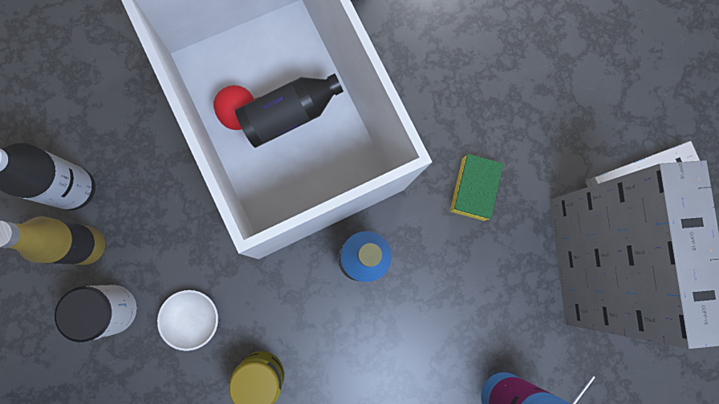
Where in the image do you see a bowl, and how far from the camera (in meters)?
(187,320), 0.828 meters

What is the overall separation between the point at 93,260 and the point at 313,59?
0.472 metres

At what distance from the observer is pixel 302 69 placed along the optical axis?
89.8 centimetres

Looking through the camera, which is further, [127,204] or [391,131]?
[127,204]

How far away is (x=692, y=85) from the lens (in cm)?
95.3

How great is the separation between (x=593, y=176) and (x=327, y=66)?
19.21 inches

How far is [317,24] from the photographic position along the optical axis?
88.7cm

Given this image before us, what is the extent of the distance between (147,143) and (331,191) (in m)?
0.305

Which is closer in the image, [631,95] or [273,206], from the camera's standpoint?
[273,206]

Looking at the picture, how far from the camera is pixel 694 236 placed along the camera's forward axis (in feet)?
1.977

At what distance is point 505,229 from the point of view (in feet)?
2.921

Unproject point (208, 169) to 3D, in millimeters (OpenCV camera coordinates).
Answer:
(-182, -39, 646)

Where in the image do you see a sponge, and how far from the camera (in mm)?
[477,187], 861 mm

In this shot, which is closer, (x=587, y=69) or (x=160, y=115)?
(x=160, y=115)

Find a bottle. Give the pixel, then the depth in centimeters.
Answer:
(364, 256), 68.8 centimeters

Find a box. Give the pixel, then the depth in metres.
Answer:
[642, 256], 0.657 metres

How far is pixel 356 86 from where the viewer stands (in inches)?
32.22

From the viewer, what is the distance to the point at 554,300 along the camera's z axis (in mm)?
880

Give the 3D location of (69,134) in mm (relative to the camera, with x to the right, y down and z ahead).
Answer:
(-462, -108, 857)

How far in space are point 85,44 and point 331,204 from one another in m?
0.538

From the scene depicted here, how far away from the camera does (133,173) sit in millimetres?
856
